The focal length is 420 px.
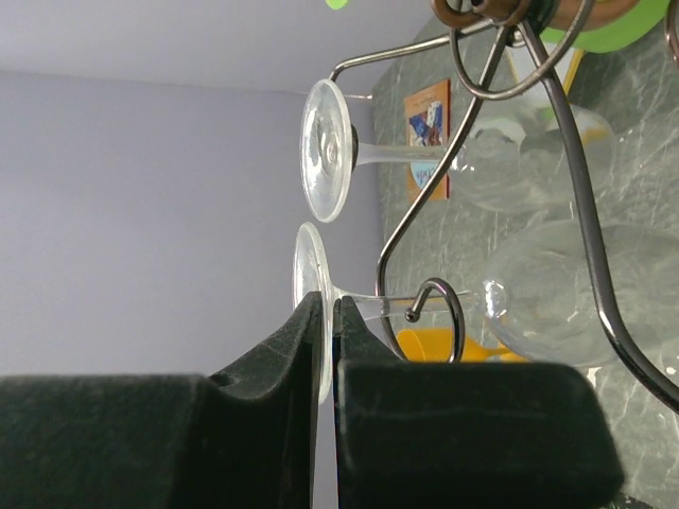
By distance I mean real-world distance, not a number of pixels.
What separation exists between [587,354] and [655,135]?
32.5 centimetres

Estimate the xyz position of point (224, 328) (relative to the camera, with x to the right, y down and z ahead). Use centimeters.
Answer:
(-24.8, 15.4, 83.9)

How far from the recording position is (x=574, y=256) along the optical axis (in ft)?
0.571

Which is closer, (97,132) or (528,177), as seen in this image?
(528,177)

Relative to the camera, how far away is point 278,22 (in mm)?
710

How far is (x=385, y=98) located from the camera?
909 millimetres

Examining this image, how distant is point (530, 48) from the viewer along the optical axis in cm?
11.9

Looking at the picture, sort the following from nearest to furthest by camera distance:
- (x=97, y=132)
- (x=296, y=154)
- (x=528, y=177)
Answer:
(x=528, y=177), (x=97, y=132), (x=296, y=154)

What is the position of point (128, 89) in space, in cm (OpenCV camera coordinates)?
(-43.8, -32.5, 82.8)

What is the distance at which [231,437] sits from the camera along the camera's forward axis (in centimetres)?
4.0

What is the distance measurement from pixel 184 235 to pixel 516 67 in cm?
65.7

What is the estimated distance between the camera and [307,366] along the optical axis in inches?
3.26

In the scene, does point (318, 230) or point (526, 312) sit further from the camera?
point (318, 230)

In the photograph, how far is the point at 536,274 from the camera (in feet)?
0.575

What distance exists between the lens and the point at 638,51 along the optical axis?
398mm

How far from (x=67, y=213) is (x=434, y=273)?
687 millimetres

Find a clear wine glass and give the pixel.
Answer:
[573,286]

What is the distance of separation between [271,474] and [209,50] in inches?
33.49
